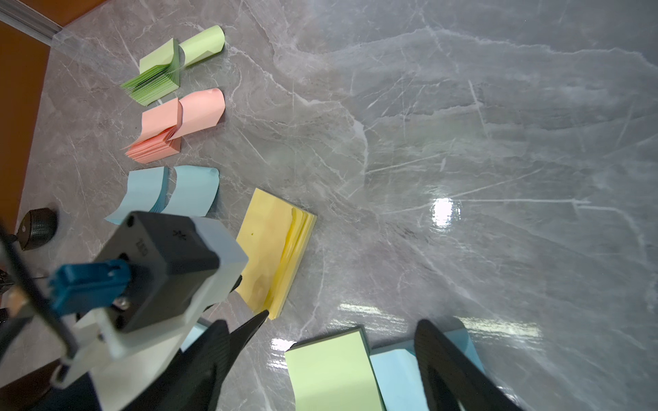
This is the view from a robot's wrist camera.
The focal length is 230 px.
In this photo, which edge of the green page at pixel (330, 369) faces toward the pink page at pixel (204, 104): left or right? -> left
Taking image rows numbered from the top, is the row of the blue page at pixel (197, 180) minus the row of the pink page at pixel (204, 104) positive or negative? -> positive
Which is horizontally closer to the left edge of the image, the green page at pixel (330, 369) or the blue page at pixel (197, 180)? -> the blue page
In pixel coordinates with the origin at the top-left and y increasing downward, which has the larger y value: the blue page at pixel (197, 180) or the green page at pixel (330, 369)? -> the green page
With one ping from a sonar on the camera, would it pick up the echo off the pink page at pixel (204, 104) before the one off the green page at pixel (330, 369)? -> no
